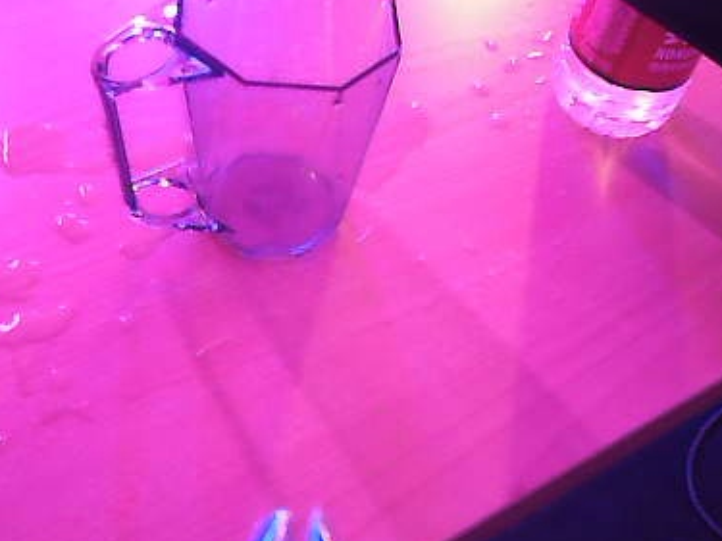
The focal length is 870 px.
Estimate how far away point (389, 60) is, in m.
0.300
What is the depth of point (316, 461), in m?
0.310
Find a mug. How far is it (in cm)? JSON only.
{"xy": [278, 49], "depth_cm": 35.6}
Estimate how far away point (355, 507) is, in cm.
30.1
